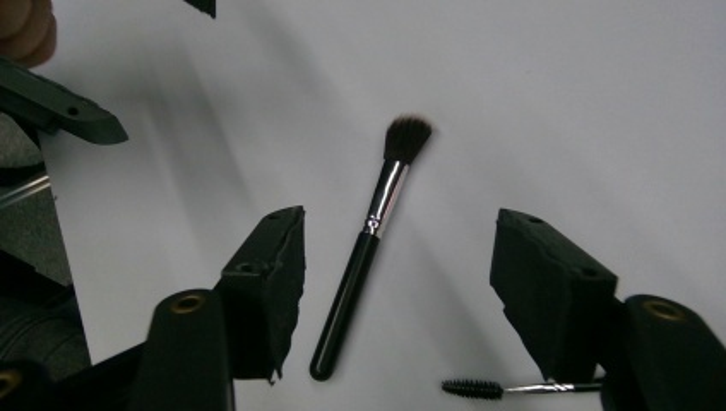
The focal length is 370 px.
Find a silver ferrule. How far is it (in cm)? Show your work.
Location: (394, 172)
Opposite edges: (373, 234), (398, 160)
Size in pixels = √((398 − 373)² + (234 − 160)²) = 78 px
Actual size ≈ 4.6 cm
Depth = focal length × actual size / size in pixels = 370 × 4.6 / 78 = 21.8 cm
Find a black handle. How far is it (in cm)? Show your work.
Location: (367, 244)
Opposite edges: (317, 379), (369, 234)
Size in pixels = √((369 − 317)² + (379 − 234)²) = 154 px
Actual size ≈ 7.7 cm
Depth = focal length × actual size / size in pixels = 370 × 7.7 / 154 = 18.5 cm
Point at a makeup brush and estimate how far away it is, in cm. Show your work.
Location: (410, 131)
Opposite edges: (309, 373), (415, 116)
Size in pixels = √((415 − 309)² + (373 − 116)²) = 278 px
Actual size ≈ 15.9 cm
Depth = focal length × actual size / size in pixels = 370 × 15.9 / 278 = 21.2 cm
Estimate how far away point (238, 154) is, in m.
0.248
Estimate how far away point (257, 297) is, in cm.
6.9
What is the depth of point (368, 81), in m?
0.259
